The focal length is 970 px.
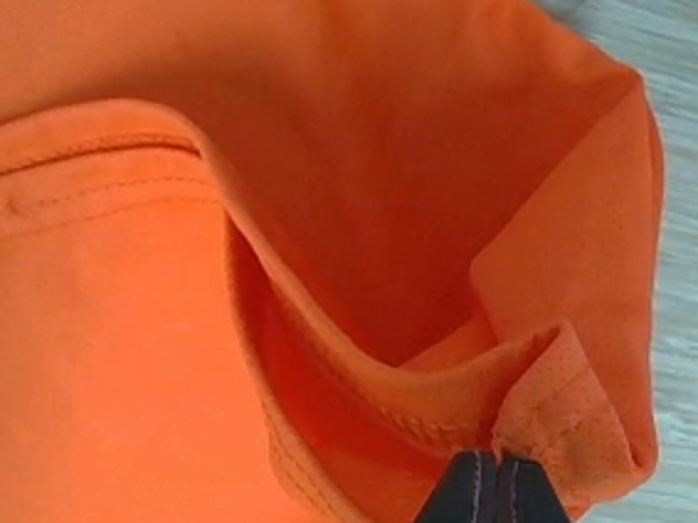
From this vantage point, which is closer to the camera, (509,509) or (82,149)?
(509,509)

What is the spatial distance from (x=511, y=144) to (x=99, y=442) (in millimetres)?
133

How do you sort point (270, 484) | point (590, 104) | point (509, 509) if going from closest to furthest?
point (509, 509) → point (590, 104) → point (270, 484)

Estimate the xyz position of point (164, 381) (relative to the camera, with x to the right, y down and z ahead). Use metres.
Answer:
(-0.047, 0.031, 0.258)

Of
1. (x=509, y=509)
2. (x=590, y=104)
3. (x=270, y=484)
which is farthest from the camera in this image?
(x=270, y=484)

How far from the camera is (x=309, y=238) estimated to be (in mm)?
244

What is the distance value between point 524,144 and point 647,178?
0.152ft

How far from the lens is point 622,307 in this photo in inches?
6.75

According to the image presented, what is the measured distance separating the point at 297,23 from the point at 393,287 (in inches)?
2.63

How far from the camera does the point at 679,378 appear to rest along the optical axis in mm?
268

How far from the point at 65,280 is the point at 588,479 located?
0.495 feet

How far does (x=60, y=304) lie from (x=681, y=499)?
7.32 inches

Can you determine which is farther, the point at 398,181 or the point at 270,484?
the point at 270,484

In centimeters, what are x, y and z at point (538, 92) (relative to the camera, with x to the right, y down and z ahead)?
(4.6, -4.0, 23.1)

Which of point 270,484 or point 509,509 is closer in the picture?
point 509,509

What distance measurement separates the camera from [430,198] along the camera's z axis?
0.798 feet

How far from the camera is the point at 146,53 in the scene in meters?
0.234

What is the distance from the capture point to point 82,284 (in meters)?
0.251

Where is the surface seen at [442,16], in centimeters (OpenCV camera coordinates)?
(2.2, -5.6, 22.9)

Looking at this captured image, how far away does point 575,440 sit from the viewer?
0.487 feet

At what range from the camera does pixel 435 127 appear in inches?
9.37

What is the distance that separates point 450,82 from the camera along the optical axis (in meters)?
0.234

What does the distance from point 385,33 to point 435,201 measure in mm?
41
